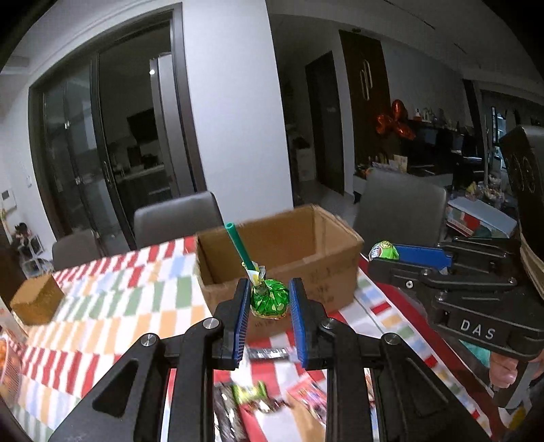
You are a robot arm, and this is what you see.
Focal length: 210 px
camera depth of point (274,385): 24 centimetres
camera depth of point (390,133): 211 centimetres
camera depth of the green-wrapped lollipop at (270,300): 12 centimetres
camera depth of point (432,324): 7 centimetres
